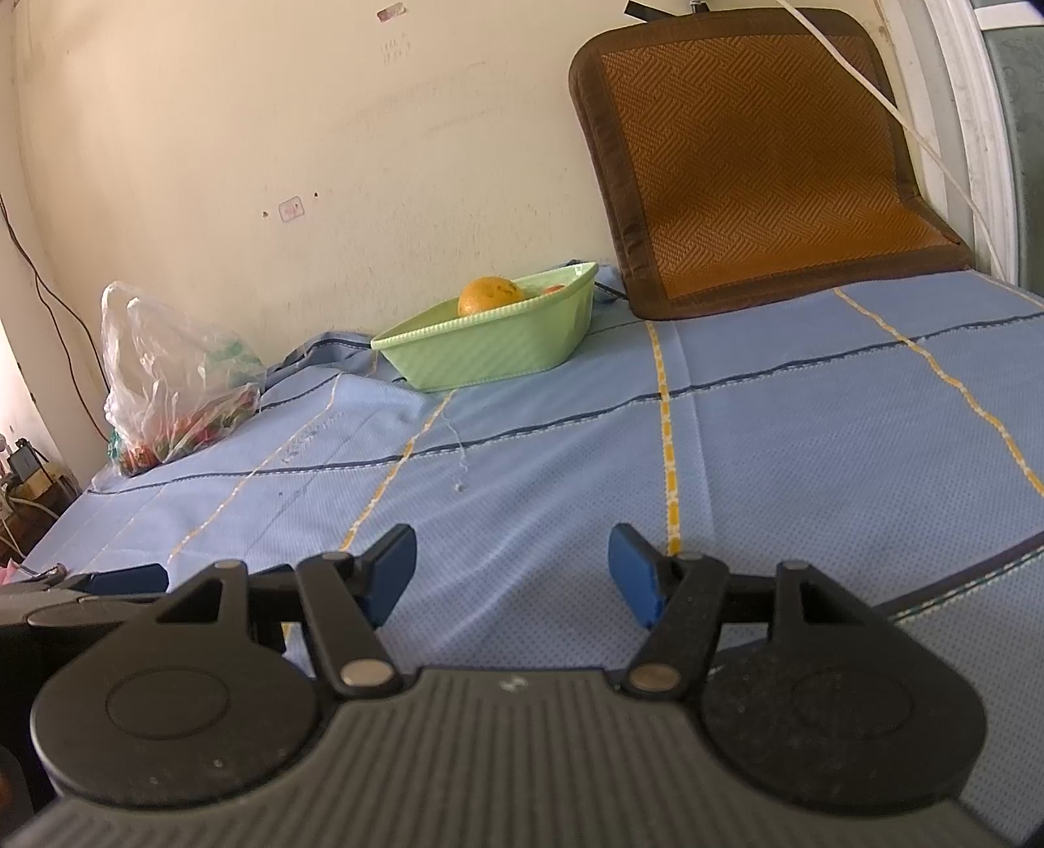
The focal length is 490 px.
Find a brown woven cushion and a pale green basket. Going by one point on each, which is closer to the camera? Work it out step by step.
Brown woven cushion: pixel (755, 178), depth: about 40.3 cm
Pale green basket: pixel (436, 348), depth: about 36.1 cm
Comparison: 36.1 < 40.3
Closer: pale green basket
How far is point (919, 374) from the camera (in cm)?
18.5
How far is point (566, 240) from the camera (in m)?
0.493
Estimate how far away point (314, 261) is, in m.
0.540
